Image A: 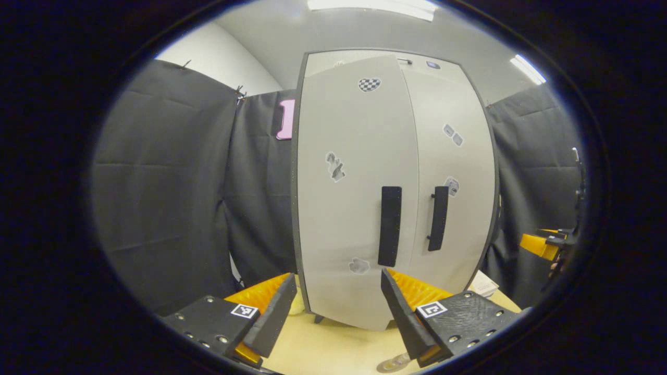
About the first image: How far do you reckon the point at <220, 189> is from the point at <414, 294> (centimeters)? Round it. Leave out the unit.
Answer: 111
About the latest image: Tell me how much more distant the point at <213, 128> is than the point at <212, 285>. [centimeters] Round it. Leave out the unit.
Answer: 18
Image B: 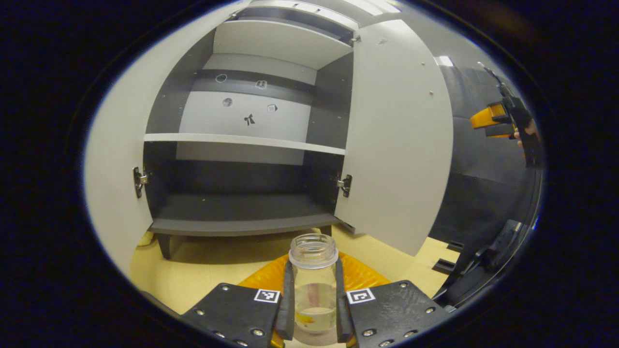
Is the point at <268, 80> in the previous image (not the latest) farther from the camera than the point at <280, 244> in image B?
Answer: yes
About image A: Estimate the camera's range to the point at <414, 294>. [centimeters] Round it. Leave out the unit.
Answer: 9
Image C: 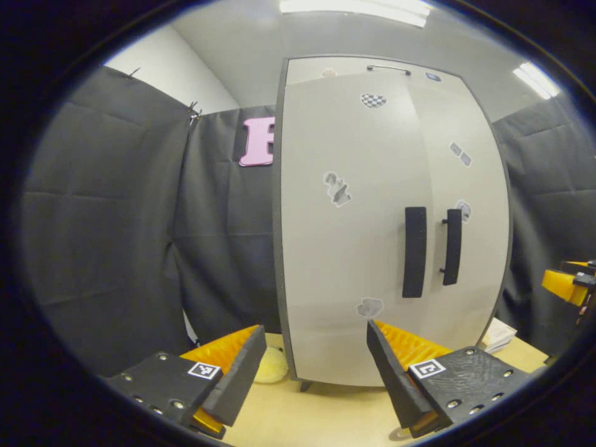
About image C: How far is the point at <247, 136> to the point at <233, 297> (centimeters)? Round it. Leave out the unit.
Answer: 98
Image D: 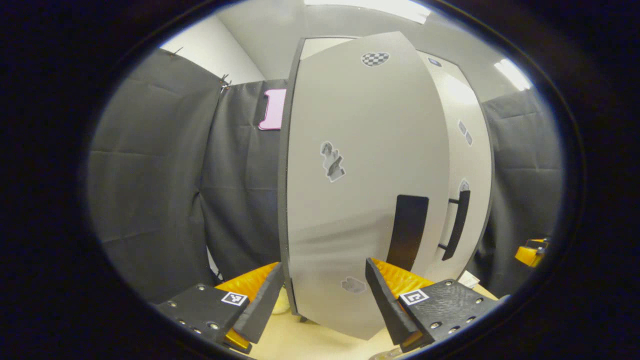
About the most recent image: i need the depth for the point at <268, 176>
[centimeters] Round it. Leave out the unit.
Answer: 84
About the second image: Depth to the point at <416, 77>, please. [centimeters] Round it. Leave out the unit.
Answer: 20
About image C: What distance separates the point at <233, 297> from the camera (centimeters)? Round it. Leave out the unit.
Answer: 92
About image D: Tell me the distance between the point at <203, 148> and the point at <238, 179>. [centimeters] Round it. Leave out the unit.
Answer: 33
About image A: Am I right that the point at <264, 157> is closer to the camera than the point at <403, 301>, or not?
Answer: no
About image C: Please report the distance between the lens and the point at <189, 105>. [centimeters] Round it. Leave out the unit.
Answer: 104
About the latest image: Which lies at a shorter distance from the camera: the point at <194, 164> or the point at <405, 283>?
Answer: point at <405, 283>
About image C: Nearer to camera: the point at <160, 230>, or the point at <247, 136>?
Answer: point at <160, 230>
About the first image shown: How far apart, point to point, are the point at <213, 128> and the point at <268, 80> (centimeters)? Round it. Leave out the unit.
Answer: 169
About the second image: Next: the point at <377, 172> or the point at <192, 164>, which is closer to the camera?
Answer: point at <377, 172>
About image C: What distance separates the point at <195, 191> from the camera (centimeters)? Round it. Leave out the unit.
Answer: 96
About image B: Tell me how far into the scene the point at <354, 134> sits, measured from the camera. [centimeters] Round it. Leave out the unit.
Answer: 37
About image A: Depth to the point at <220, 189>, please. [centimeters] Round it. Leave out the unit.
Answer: 88
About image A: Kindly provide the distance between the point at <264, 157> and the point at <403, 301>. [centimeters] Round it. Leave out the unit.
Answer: 104
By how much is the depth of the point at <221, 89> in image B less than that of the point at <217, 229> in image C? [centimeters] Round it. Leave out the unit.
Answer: 53
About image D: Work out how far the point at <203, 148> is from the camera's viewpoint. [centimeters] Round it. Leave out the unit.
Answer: 76
